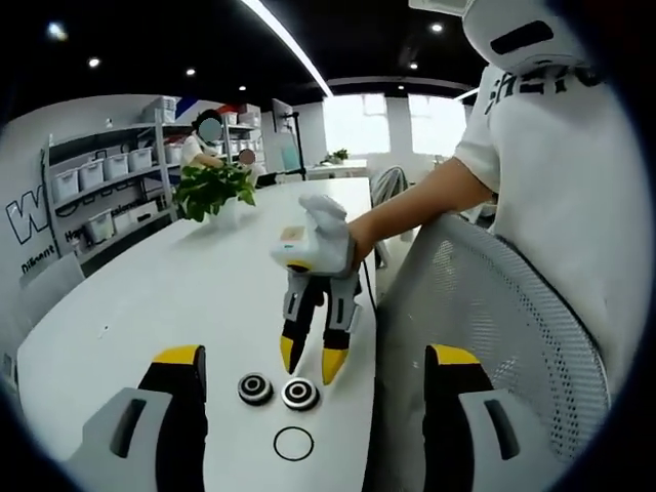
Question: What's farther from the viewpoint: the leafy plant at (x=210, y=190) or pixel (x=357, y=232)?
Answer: the leafy plant at (x=210, y=190)

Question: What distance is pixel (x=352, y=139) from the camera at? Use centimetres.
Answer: 518 cm

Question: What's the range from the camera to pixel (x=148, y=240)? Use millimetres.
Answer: 905 mm

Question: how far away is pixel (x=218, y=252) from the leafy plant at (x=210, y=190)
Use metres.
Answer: 0.29 m

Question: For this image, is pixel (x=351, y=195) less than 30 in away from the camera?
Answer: no

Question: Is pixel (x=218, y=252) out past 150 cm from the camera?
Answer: no

